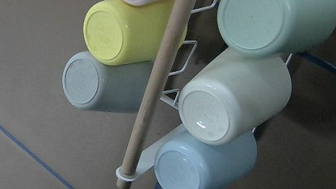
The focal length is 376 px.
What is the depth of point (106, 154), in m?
0.600
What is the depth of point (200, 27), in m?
0.456
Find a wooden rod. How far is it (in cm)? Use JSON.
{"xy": [169, 53], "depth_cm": 28.7}
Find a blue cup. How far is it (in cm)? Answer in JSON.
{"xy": [204, 166], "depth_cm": 31.3}
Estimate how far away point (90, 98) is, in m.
0.361
